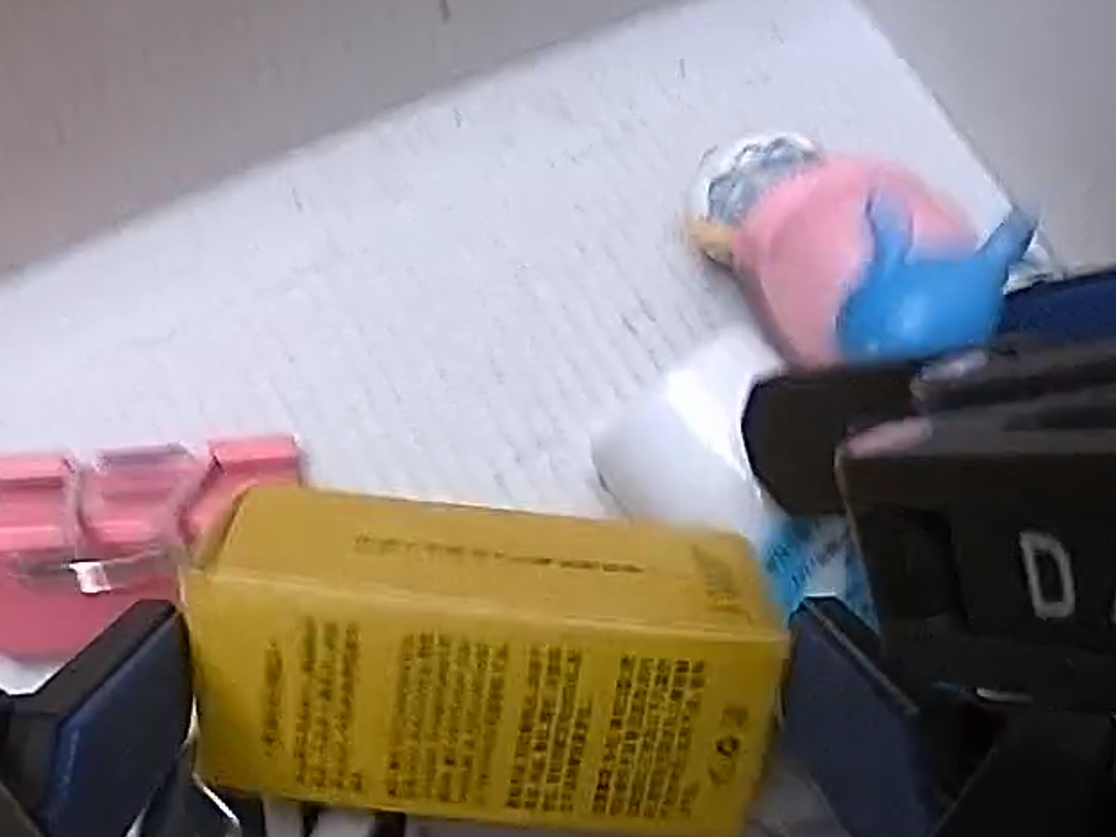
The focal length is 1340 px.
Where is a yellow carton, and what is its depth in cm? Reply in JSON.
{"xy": [488, 671], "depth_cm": 13.4}
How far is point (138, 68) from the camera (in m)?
0.202
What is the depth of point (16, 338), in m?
0.221
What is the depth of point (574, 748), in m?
0.136
